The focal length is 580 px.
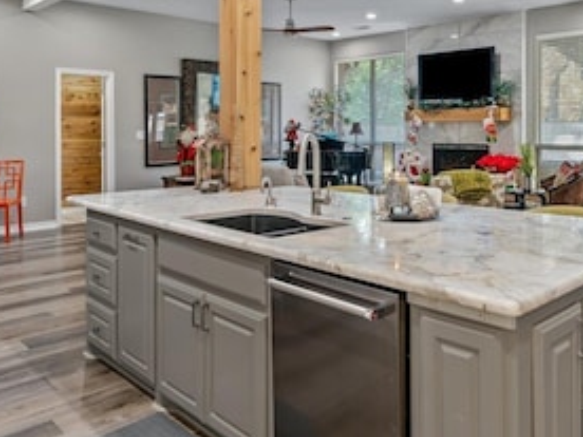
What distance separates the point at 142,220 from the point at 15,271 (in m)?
3.42

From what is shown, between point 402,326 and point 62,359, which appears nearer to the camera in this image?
point 402,326

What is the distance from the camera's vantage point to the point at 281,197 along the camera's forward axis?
3491mm

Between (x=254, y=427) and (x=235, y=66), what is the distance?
2553 mm

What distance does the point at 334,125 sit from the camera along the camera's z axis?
1084cm

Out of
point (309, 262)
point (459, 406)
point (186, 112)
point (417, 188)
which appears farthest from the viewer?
point (186, 112)

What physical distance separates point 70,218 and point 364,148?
4984 mm

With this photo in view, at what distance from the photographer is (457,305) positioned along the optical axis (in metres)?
1.50

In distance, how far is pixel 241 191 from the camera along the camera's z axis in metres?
4.07

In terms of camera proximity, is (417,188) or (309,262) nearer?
(309,262)

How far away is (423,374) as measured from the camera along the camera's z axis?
5.35 ft

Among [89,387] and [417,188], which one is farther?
[89,387]

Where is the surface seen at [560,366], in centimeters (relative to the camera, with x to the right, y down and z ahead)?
(73, 39, 154)

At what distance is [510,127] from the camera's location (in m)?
7.98

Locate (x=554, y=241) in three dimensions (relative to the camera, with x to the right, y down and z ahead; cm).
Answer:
(96, 8, 202)

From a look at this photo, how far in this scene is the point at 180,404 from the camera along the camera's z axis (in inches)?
110

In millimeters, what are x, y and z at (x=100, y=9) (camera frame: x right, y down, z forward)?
(-2559, -2885, 7957)

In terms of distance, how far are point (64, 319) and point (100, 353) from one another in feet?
3.07

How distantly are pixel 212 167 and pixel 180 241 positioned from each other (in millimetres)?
1477

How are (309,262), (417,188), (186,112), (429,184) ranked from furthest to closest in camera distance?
(186,112) > (429,184) > (417,188) > (309,262)

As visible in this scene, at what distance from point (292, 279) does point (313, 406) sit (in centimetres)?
41

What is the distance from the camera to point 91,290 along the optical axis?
354 cm

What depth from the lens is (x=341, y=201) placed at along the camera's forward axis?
10.8 ft
